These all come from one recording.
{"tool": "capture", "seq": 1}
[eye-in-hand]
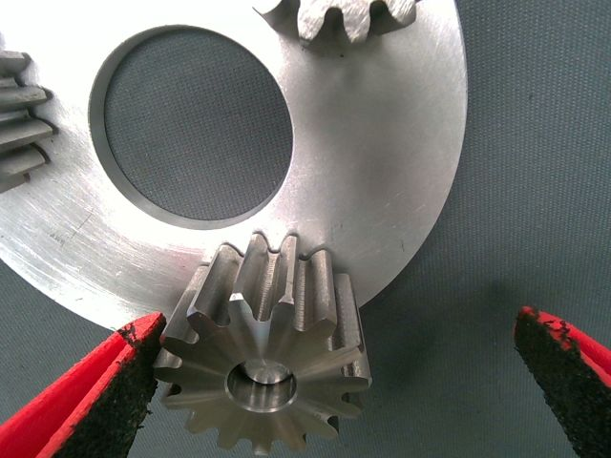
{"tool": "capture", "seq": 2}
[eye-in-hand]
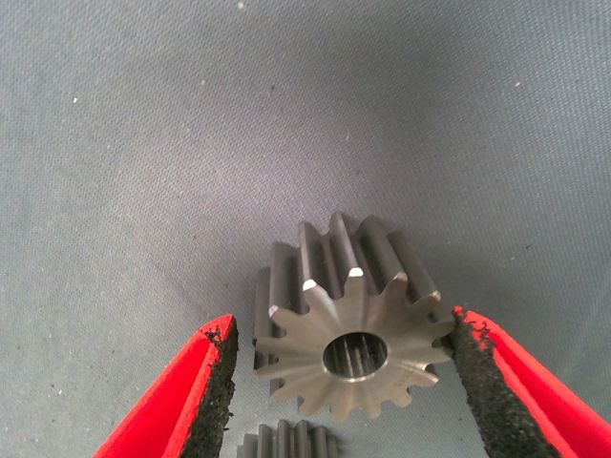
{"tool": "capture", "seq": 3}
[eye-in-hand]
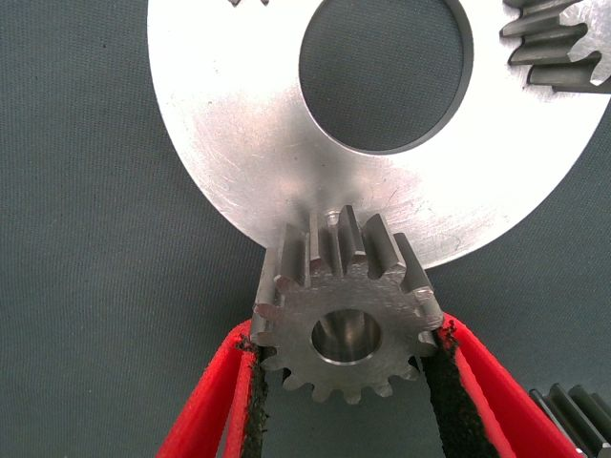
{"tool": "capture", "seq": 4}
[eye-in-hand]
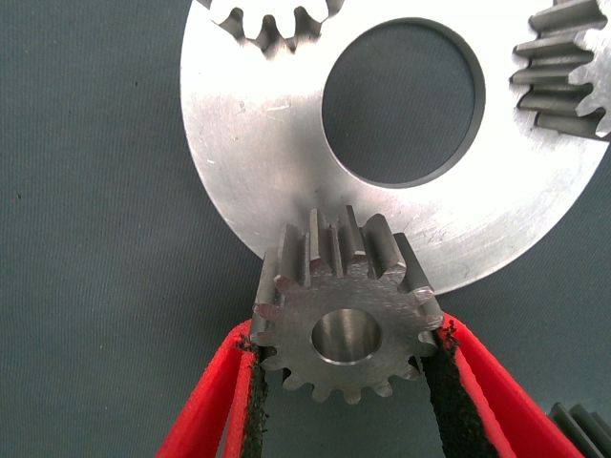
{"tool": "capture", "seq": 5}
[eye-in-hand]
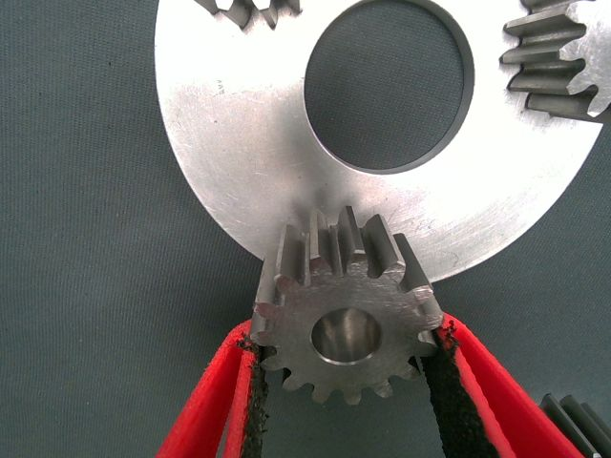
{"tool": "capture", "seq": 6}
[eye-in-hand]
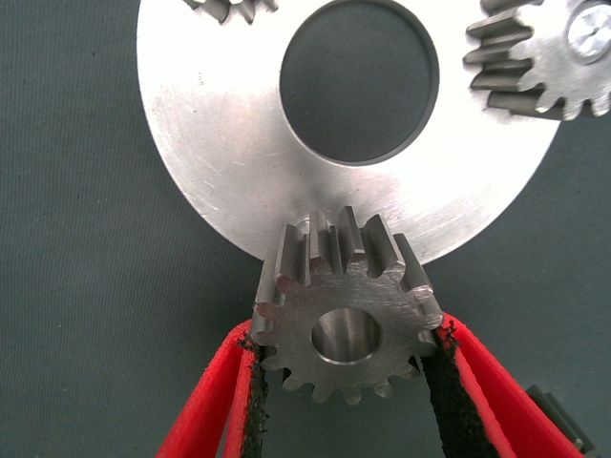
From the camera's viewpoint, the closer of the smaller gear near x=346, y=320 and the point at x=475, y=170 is the smaller gear near x=346, y=320.
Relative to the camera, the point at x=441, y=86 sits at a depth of 0.114 m.
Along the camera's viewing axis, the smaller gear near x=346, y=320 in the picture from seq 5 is 0.085 m out.
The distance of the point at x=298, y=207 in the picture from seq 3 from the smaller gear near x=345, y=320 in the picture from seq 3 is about 0.044 m.
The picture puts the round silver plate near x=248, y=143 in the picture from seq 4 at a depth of 0.115 m.
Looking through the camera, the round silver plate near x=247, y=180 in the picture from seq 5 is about 0.116 m away.
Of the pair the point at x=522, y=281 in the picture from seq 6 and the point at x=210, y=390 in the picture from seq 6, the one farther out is the point at x=522, y=281 in the picture from seq 6.
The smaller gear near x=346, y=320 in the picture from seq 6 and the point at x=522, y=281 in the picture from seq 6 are 0.101 m apart.
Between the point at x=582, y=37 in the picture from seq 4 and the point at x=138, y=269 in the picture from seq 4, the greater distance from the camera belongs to the point at x=138, y=269 in the picture from seq 4.
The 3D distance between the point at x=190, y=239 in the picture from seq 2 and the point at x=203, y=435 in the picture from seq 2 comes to 0.051 m.
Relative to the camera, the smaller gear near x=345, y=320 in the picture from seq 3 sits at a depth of 0.089 m.
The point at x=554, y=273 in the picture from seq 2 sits 0.118 m from the camera.
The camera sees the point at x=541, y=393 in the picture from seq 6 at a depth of 0.169 m.
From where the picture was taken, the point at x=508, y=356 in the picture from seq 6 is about 0.164 m away.
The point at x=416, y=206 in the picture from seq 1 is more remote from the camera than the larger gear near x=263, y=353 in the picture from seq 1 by 0.022 m.
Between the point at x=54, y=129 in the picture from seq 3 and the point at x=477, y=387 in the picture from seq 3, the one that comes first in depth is the point at x=477, y=387 in the picture from seq 3.
